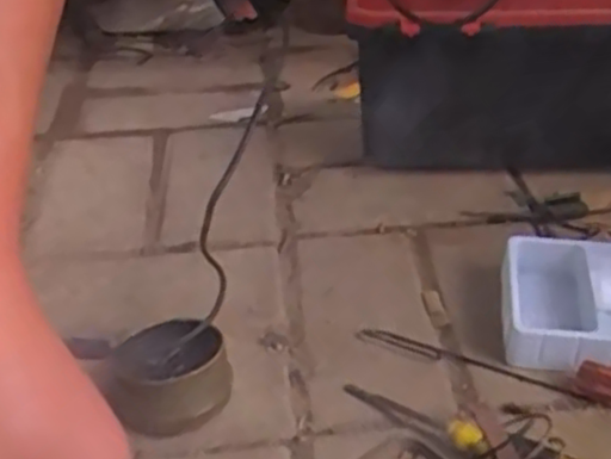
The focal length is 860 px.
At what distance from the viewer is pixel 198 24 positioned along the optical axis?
1007mm

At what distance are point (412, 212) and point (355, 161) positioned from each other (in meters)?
0.087

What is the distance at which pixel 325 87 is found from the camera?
0.908 meters

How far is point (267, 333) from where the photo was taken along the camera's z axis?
22.84 inches

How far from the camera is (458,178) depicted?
0.726m

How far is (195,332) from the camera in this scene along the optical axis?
525 mm

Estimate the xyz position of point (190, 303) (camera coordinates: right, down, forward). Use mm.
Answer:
(-80, 52, 621)

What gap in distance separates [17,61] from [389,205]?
1.425ft

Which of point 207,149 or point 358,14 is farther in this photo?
point 207,149

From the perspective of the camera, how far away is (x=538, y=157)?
0.884 meters

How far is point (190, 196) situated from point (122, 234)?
2.75 inches

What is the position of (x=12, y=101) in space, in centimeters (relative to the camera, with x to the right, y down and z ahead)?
(-9.5, -4.2, 29.3)

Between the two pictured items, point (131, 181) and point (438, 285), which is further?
point (131, 181)

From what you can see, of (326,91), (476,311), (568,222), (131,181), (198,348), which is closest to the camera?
(198,348)

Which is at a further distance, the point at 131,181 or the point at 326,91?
the point at 326,91

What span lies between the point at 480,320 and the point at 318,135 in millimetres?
289

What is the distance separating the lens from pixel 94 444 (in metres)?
0.276

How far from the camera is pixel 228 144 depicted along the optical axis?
80.3 centimetres

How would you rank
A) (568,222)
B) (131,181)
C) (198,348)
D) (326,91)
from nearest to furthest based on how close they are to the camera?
1. (198,348)
2. (568,222)
3. (131,181)
4. (326,91)

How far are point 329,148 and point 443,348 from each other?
274 mm

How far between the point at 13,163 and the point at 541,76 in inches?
27.02

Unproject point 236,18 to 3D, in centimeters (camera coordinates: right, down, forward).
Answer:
(-8.2, -25.8, 105.8)

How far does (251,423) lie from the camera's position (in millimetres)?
521
